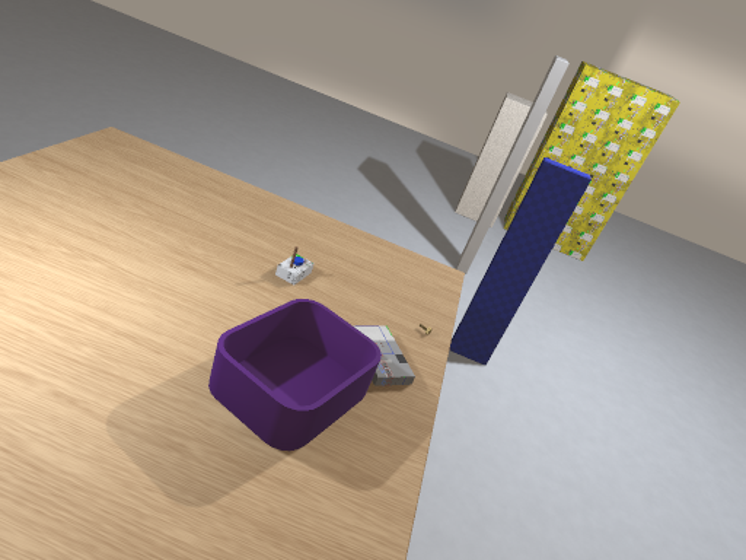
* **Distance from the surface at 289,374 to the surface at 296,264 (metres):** 0.277 m
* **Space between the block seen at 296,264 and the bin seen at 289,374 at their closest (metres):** 0.145 m
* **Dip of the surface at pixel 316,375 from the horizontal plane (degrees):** 0°
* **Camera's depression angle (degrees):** 30°
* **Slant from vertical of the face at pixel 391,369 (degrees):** 88°
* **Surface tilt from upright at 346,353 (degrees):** 0°
